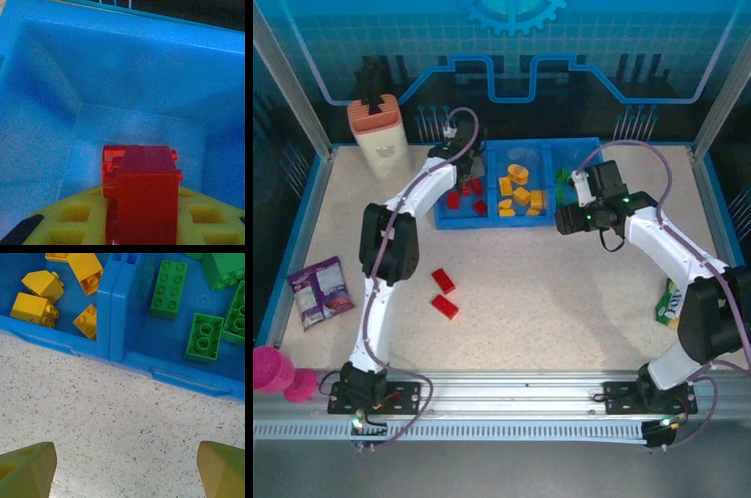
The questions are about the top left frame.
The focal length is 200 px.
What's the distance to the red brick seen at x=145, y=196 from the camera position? I'd estimate 6.0 centimetres.
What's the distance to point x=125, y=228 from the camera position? I'd estimate 6.2 centimetres.
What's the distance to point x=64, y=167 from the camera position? I'd estimate 18.1 centimetres.
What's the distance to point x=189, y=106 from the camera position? I'd estimate 15.3 centimetres.
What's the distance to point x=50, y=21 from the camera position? I'd estimate 9.4 centimetres.
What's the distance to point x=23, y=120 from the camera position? I'd estimate 11.3 centimetres.
